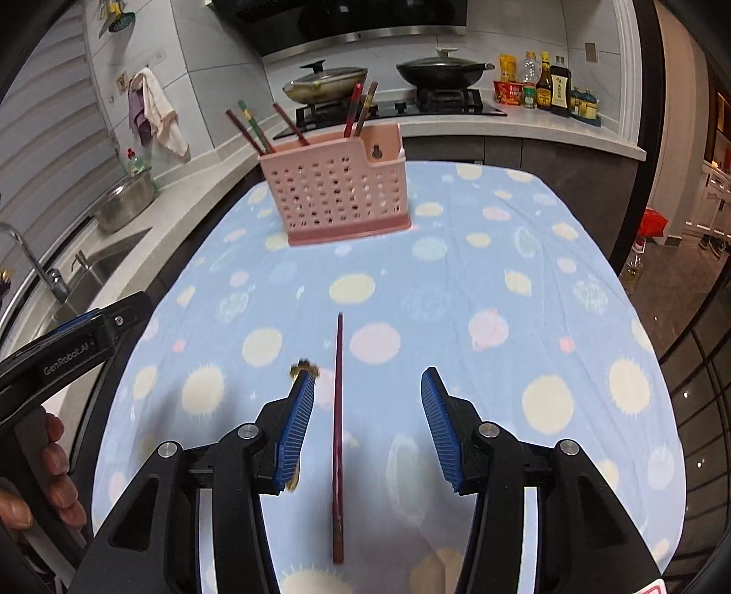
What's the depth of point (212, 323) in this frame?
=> Around 32.2 cm.
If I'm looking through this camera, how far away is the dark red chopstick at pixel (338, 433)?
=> About 21.4 cm.
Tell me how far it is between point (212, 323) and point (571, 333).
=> Straight line: 41.5 cm.
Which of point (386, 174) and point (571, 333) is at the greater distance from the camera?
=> Point (386, 174), by depth.
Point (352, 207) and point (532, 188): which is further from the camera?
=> Point (532, 188) is further away.
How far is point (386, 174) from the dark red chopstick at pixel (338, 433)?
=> My estimate is 29.6 cm.
